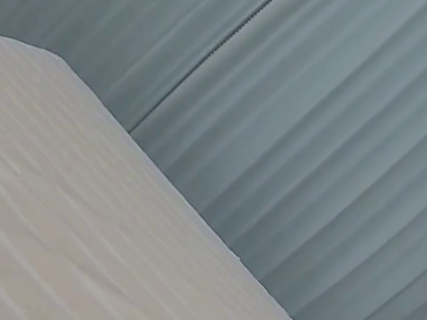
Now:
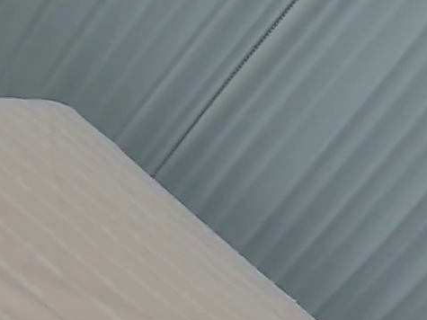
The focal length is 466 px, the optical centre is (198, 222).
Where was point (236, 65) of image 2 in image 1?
[217, 45]
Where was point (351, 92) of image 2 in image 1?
[317, 83]
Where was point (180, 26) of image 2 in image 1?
[172, 4]
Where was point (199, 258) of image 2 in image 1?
[156, 198]
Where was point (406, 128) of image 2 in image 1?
[363, 123]
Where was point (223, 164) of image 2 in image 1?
[193, 133]
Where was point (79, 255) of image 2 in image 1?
[54, 161]
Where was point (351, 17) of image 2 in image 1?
[326, 16]
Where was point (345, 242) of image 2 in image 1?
[295, 218]
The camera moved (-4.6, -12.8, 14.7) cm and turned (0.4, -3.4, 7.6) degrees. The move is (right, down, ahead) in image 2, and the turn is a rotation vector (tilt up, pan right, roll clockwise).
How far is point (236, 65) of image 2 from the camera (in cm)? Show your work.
Same point in image 1: (217, 45)
Lens distortion: too large to triangulate
Estimated depth: about 153.4 cm
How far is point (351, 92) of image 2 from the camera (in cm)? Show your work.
Same point in image 1: (317, 83)
Lens distortion: too large to triangulate
Estimated depth: about 149.1 cm
